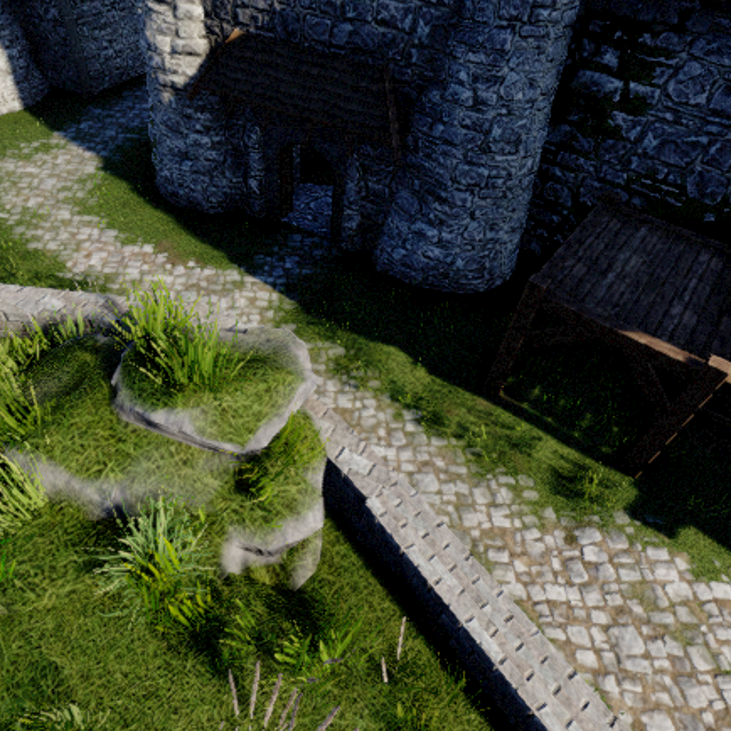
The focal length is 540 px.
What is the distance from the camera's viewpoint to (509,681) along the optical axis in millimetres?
4555

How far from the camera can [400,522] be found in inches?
208

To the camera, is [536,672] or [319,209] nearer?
[536,672]

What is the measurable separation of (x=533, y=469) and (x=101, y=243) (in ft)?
42.7

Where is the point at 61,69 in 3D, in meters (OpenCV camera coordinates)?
(-12.85, -12.49, 20.83)

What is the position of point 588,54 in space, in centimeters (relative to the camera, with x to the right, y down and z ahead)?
(487, -691, 1198)

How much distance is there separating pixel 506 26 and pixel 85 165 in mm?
14609

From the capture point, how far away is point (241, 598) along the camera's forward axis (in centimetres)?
467

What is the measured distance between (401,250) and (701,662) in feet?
33.0

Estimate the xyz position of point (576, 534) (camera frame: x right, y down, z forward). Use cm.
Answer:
(375, 301, 1038)

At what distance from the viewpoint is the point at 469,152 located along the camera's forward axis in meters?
11.8

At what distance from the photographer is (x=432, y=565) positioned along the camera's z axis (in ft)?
16.6

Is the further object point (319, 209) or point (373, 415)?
point (319, 209)

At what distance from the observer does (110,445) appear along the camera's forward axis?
4.84 meters

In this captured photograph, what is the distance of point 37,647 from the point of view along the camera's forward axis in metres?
4.16

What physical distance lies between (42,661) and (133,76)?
2560 centimetres

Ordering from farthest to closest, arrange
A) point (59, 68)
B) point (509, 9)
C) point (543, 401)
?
point (59, 68) > point (543, 401) > point (509, 9)

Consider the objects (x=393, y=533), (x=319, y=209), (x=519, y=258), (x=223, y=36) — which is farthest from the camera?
(x=319, y=209)

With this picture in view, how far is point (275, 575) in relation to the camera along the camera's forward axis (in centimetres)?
513

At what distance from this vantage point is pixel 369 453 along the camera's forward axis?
18.8 ft

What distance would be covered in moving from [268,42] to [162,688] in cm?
1349

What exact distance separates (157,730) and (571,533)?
828cm

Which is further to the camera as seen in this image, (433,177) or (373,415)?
(433,177)
